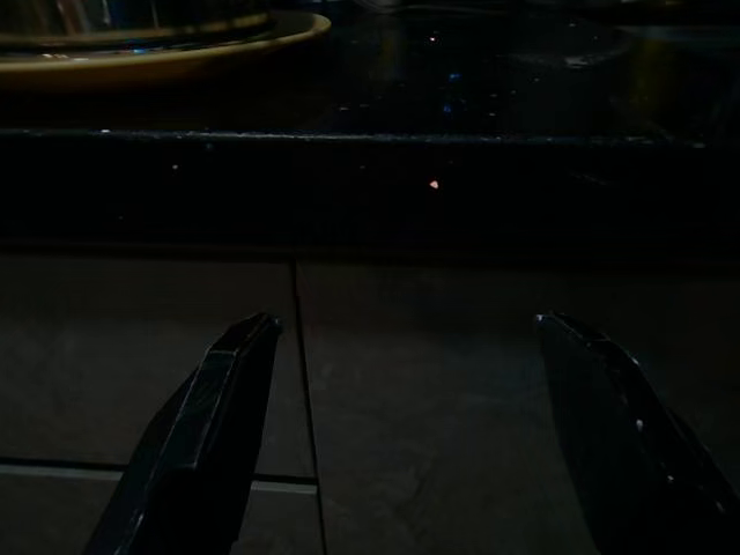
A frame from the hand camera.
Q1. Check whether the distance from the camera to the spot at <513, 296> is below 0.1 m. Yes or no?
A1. no

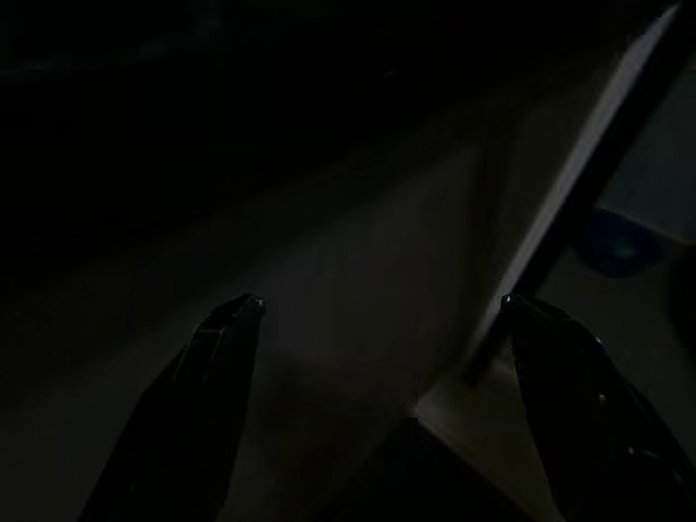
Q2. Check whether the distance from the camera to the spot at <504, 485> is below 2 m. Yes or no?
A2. yes

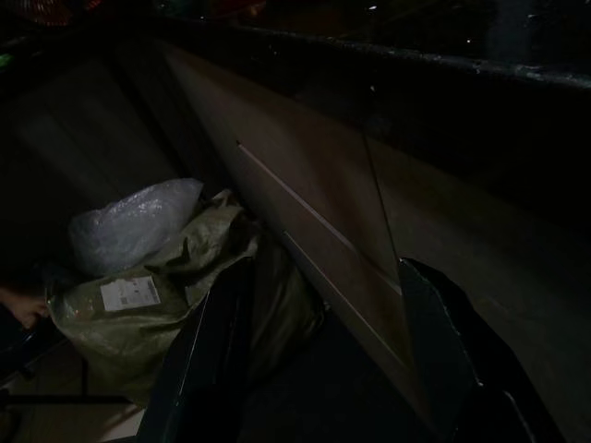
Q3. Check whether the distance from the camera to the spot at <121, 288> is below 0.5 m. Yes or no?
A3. no

